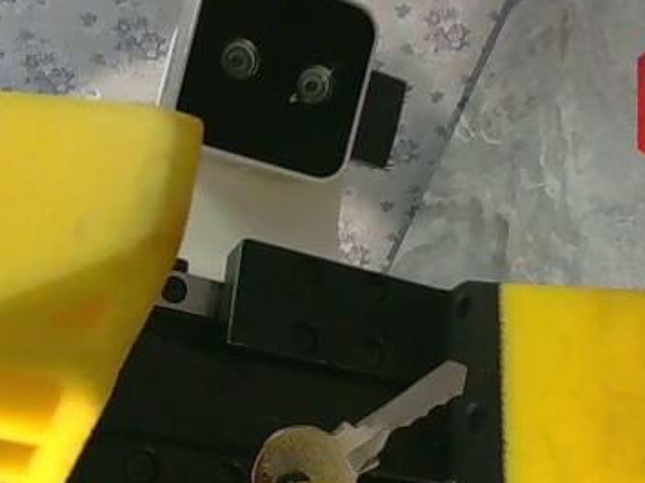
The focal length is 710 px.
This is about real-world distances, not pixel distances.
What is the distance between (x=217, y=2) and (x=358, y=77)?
0.04 meters

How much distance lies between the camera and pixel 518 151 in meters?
0.53

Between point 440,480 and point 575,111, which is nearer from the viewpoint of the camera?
point 440,480

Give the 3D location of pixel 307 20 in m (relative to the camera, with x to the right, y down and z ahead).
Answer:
(-0.004, -0.051, 0.164)

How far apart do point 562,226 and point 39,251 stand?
42.7 centimetres

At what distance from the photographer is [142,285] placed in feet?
0.20

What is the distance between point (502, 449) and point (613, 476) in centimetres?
2.8

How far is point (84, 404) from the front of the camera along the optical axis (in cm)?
6.9

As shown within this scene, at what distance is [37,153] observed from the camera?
64mm

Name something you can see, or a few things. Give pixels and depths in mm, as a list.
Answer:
- key (371, 434): 131 mm

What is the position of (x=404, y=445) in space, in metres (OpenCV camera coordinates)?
(0.017, 0.043, 0.150)

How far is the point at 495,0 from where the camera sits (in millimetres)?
675

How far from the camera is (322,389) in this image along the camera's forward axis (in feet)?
0.48

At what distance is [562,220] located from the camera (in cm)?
45.2

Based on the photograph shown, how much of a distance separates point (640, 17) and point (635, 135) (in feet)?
0.28

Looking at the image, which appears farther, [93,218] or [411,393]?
[411,393]

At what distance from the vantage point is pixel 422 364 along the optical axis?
0.514 feet

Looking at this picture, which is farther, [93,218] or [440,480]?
[440,480]
